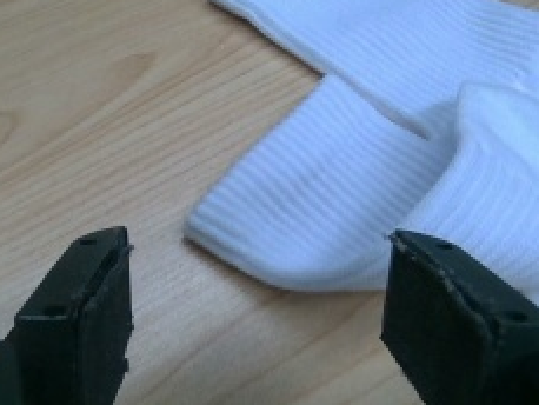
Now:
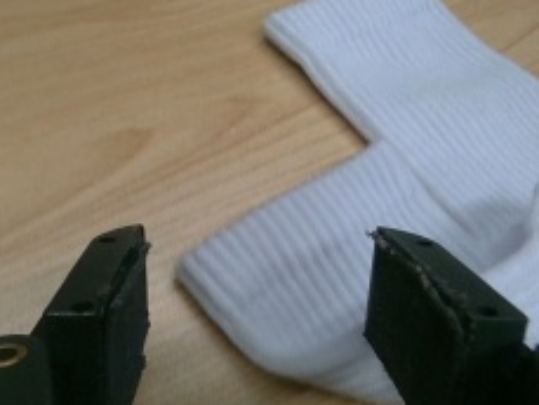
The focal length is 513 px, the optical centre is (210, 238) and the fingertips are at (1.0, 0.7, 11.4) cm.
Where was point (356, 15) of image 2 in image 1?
out of view
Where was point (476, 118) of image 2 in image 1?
[410, 31]
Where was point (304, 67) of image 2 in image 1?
[250, 19]
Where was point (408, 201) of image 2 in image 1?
[363, 122]
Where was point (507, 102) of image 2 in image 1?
[435, 11]
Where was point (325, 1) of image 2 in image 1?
out of view
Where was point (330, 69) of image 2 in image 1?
[273, 16]
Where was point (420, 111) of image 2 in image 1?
[360, 36]
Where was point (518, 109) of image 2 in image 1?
[446, 15]
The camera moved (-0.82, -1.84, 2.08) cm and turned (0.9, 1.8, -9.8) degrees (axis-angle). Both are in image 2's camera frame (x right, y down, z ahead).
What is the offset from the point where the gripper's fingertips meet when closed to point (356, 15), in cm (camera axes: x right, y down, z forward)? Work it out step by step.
Match in image 1: out of view, so can't triangulate
Depth ≈ 17.8 cm
Right of the camera = (x - centre x) · depth / focal length = (356 - 210) · 17.8 / 513 = 5.1 cm
Down from the camera = (y - centre y) · depth / focal length = (15 - 238) · 17.8 / 513 = -7.7 cm
Offset = (right, down, depth) - fingertips = (5.1, -7.7, 17.8) - (1.0, 0.7, 11.4) = (4.1, -8.4, 6.4) cm
Between the fingers? no
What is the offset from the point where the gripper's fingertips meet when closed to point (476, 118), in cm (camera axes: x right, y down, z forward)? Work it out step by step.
Match in image 1: (410, 31)
Lens distortion: small
Without the rotation = (410, 31) rotated by (-0.9, -1.8, 9.8) degrees = (422, 78)
Parallax in x = 422 - 476 = -54 px
Pixels from centre = 422 - 210 = 212 px
Depth = (focal length · move right - pixels from centre · move ahead) / parallax = (513 · (-0.82) - 212 · 2.08) / (-54) = (-420.66 - 440.96) / (-54) = -861.62 / (-54) = 16.0 cm
Right of the camera = (x - centre x) · depth / focal length = (476 - 210) · 16.0 / 513 = 8.3 cm
Down from the camera = (y - centre y) · depth / focal length = (118 - 238) · 16.0 / 513 = -3.7 cm
Offset = (right, down, depth) - fingertips = (8.3, -3.7, 16.0) - (1.0, 0.7, 11.4) = (7.3, -4.4, 4.6) cm
Between the fingers? no
